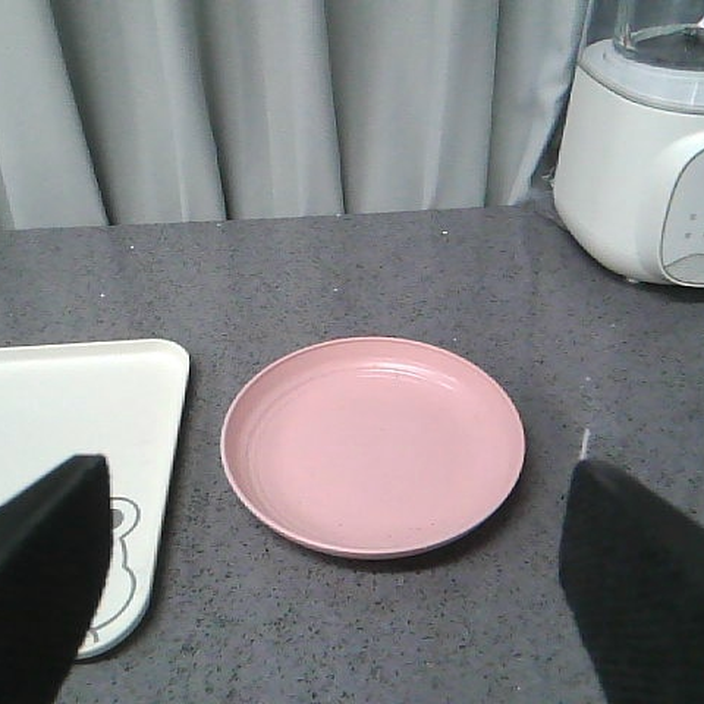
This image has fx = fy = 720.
What's the along-axis gap between the gripper tips and the pink plate? Reply in plain English. Depth-wise, along the approach, the pink plate lies in front of the fingers by 33 centimeters.
is the pink plate left of the jaws
Reply YES or NO. NO.
